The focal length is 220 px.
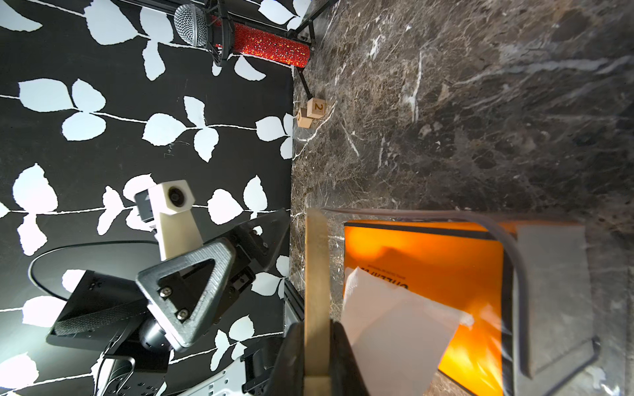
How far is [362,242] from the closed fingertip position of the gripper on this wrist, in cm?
10.1

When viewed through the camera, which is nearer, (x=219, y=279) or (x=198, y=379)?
(x=219, y=279)

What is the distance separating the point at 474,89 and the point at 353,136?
18.2 cm

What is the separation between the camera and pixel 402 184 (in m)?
0.265

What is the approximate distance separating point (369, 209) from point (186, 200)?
23.3cm

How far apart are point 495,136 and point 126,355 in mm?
395

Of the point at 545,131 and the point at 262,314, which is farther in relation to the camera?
the point at 262,314

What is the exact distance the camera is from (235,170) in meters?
0.678

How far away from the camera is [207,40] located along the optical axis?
0.357 m

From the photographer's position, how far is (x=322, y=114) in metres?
0.458

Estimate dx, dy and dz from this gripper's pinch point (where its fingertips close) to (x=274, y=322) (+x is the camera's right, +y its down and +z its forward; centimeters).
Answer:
(-13.4, 32.2, 65.3)

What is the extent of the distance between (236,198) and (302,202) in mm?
237

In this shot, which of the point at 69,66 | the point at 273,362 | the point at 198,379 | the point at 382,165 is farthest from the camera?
the point at 198,379

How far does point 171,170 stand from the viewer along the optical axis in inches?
24.20

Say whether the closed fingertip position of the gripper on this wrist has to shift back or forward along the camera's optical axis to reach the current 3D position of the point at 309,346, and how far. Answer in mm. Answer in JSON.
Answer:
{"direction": "back", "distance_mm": 23}

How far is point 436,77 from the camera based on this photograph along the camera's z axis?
0.731 feet

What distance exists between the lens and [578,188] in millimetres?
136

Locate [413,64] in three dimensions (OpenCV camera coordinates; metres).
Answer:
(0.112, -0.145, 0.249)

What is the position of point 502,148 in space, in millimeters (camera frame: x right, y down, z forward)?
(145, -40, 171)

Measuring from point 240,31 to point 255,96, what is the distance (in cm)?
32.4

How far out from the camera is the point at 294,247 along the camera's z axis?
63.5cm

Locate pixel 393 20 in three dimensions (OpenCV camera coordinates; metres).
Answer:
(0.099, -0.213, 0.277)

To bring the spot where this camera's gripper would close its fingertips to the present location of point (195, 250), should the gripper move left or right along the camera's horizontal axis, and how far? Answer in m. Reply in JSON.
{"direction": "left", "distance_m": 0.090}

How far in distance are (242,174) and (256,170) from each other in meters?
0.044

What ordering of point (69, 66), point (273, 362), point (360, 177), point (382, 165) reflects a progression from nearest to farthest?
1. point (382, 165)
2. point (360, 177)
3. point (273, 362)
4. point (69, 66)

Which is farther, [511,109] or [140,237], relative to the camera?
[140,237]

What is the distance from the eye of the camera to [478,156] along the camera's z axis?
7.35 inches
